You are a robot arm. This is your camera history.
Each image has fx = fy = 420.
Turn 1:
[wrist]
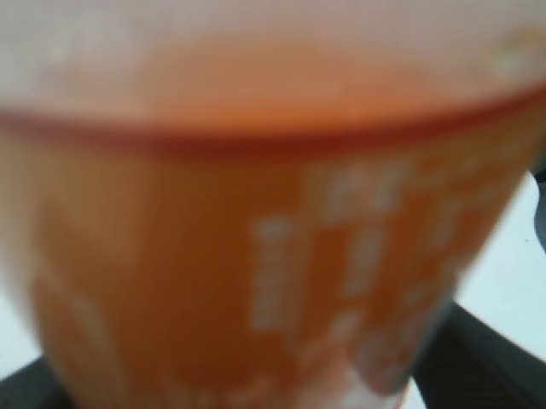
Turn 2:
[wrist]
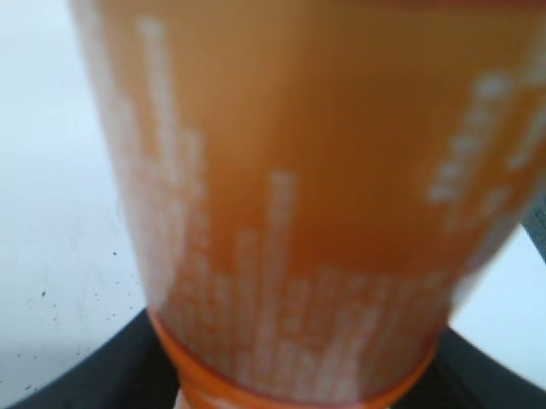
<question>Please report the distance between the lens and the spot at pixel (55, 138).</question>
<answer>9.3 inches</answer>
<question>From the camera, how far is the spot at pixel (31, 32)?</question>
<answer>12.6 inches</answer>
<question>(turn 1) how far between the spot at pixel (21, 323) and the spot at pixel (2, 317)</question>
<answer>0.3 inches</answer>
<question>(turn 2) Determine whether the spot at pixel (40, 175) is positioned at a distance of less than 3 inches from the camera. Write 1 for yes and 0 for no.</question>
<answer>0</answer>
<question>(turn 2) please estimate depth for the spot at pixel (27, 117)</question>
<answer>9.8 inches</answer>
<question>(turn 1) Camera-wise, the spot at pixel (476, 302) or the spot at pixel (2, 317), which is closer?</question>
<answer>the spot at pixel (2, 317)</answer>
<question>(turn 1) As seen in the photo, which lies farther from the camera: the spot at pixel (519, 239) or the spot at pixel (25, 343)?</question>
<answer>the spot at pixel (519, 239)</answer>
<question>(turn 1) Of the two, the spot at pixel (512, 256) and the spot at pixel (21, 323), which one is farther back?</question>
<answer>the spot at pixel (512, 256)</answer>
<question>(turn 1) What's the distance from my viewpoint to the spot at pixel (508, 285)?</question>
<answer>9.1 inches</answer>
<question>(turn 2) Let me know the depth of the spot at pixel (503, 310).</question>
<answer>8.6 inches</answer>
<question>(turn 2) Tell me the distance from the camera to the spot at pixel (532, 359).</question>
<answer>7.9 inches</answer>
